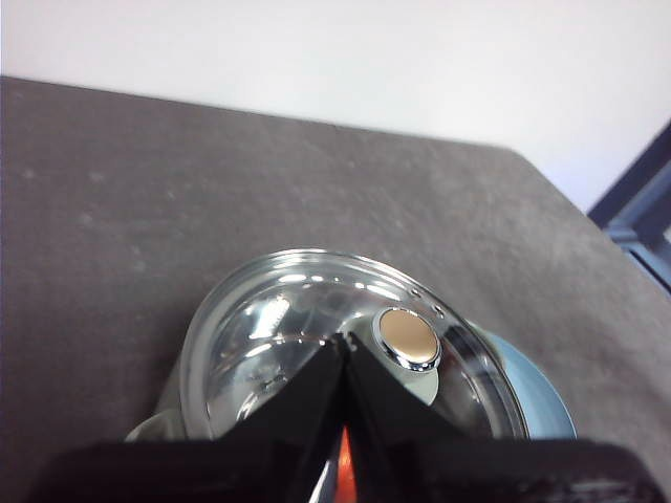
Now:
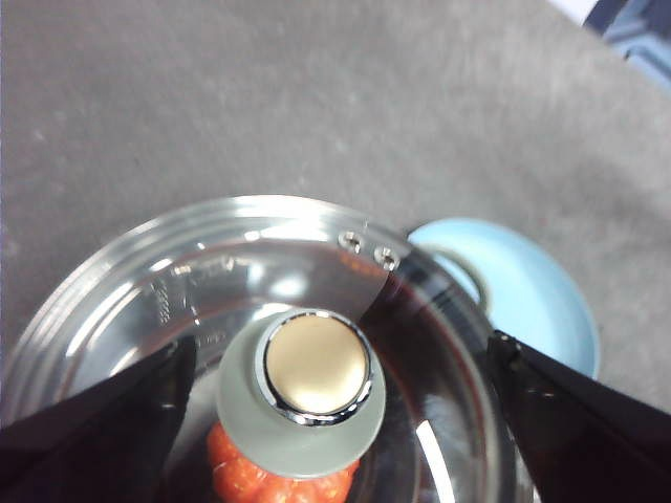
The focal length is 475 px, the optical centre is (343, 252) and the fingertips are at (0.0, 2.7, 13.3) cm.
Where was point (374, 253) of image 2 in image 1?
[431, 305]
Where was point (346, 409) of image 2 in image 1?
[428, 364]
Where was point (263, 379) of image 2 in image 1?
[379, 337]
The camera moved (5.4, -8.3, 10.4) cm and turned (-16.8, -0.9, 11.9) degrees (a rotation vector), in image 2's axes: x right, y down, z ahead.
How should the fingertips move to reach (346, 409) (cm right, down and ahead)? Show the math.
Same point in image 1: (428, 364)
Lens distortion: small
Corrected for the turn = (428, 364) rotated by (16.8, 0.9, -11.9) degrees = (441, 204)
Parallax in y = 204 - 409 = -205 px
Pixels from centre = 204 - 252 = -48 px
Depth = (focal length * move down - pixels from centre * move ahead) / parallax = (475 * (-8.3) - (-48) * 10.4) / (-205) = (-3942.5 - (-499.2)) / (-205) = -3443.3 / (-205) = 16.8 cm
Right of the camera = (x - centre x) * depth / focal length = (346 - 343) * 16.8 / 475 = 0.1 cm
Down from the camera = (y - centre y) * depth / focal length = (409 - 252) * 16.8 / 475 = 5.6 cm
Offset = (right, down, depth) - fingertips = (0.1, 5.6, 16.8) - (0.0, 2.7, 13.3) = (0.1, 2.9, 3.5) cm
Between the fingers? no
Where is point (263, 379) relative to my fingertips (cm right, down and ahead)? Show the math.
Same point in image 1: (379, 337)
Lens distortion: small
Corrected for the turn = (379, 337) rotated by (16.8, 0.9, -11.9) degrees = (388, 188)
Parallax in y = 188 - 379 = -191 px
Pixels from centre = 188 - 252 = -64 px
Depth = (focal length * move down - pixels from centre * move ahead) / parallax = (475 * (-8.3) - (-64) * 10.4) / (-191) = (-3942.5 - (-665.6)) / (-191) = -3276.9 / (-191) = 17.2 cm
Right of the camera = (x - centre x) * depth / focal length = (263 - 343) * 17.2 / 475 = -2.9 cm
Down from the camera = (y - centre y) * depth / focal length = (379 - 252) * 17.2 / 475 = 4.6 cm
Offset = (right, down, depth) - fingertips = (-2.9, 4.6, 17.2) - (0.0, 2.7, 13.3) = (-2.9, 1.9, 3.9) cm
Between the fingers? no
